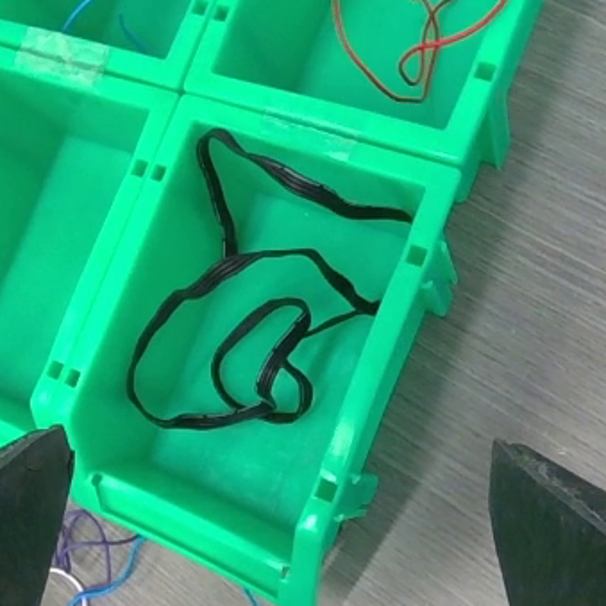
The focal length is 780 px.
(1) From this photo, how wide is the green tray at (x=240, y=494)?
[1] 5.7 centimetres
[2] 18.0 centimetres
[3] 8.3 centimetres
[4] 12.2 centimetres
Solution: [4]
(2) What's the real length of the green tray at (x=240, y=494), longest dimension?
[1] 18.2 centimetres
[2] 38.3 centimetres
Solution: [1]
